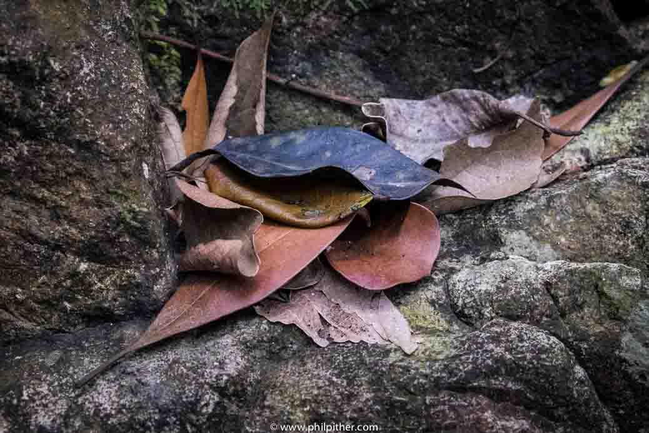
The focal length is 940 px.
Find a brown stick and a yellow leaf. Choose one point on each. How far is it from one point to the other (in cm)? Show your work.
Brown stick: at (268, 76), depth ≈ 47.3 cm
Yellow leaf: at (289, 195), depth ≈ 39.2 cm
Offset across the image ≈ 6.3 cm
Depth offset = 47.3 − 39.2 = 8.1 cm
Straight-line distance = √(offset across the image² + depth offset²) = √(6.3² + 8.1²) = 10.3 cm
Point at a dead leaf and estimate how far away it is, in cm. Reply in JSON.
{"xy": [327, 154], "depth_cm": 39.8}
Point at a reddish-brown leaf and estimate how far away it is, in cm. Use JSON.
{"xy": [236, 289], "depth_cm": 36.7}
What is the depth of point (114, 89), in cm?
37.1
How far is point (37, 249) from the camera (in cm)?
36.5
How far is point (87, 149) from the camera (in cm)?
36.5
